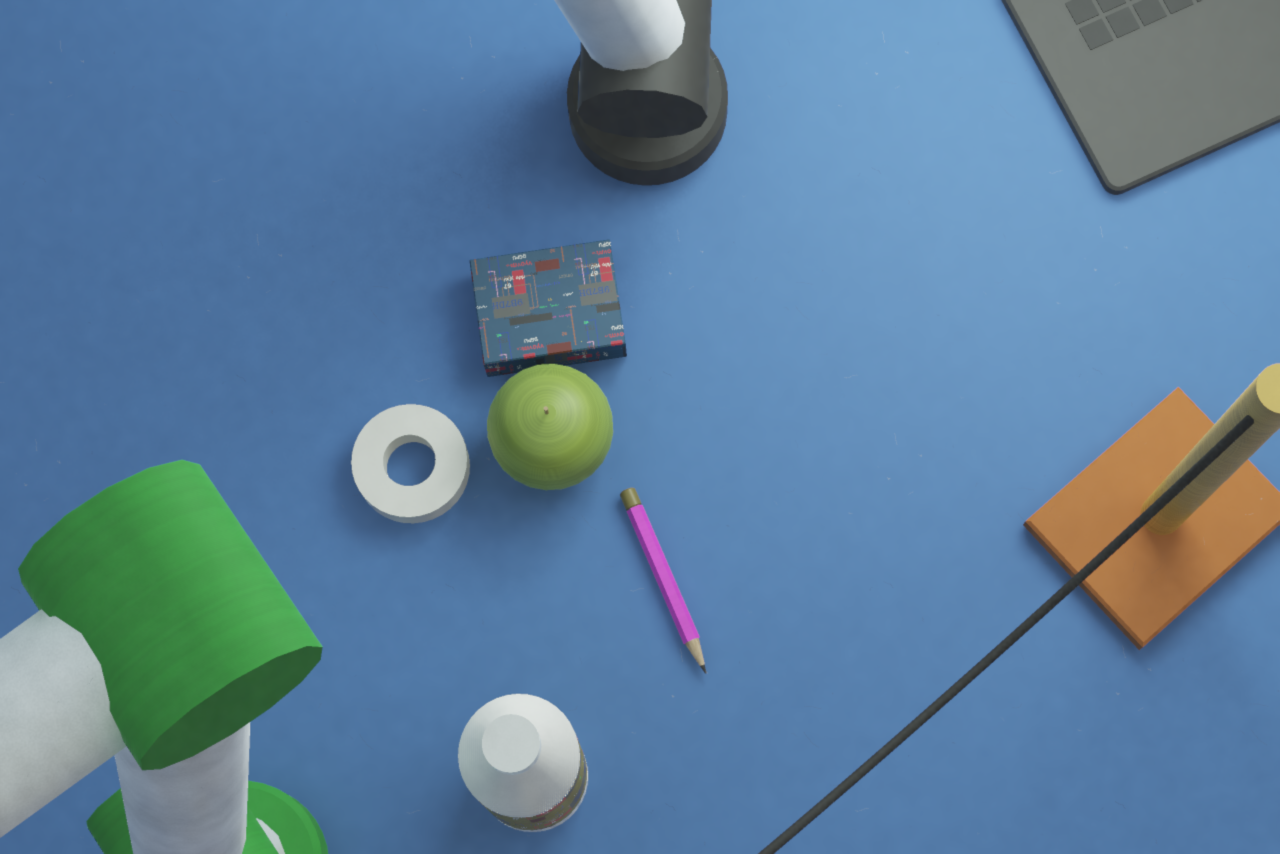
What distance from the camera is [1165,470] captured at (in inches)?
54.93

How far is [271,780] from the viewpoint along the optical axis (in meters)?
1.376

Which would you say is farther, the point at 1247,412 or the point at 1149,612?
the point at 1149,612

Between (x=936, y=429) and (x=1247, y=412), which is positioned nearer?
(x=1247, y=412)

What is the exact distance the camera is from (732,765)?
137.3 centimetres

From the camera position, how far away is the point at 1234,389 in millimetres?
1422

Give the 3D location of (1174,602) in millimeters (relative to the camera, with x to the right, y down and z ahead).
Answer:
(316, 104, 1376)

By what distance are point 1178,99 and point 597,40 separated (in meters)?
0.394

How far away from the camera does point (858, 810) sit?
1.365m

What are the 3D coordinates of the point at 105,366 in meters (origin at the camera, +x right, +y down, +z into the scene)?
(-0.331, -0.037, 1.440)

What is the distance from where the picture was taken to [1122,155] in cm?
144.7

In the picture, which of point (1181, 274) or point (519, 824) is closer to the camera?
point (519, 824)

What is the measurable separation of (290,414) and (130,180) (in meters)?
0.187

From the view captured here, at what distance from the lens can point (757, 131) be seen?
4.818 feet

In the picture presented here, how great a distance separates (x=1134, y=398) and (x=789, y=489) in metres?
0.219

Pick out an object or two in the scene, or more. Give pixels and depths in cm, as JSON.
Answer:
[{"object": "pencil", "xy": [662, 573], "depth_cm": 139.2}]

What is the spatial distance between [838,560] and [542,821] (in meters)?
0.243

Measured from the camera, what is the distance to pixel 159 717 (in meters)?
0.775
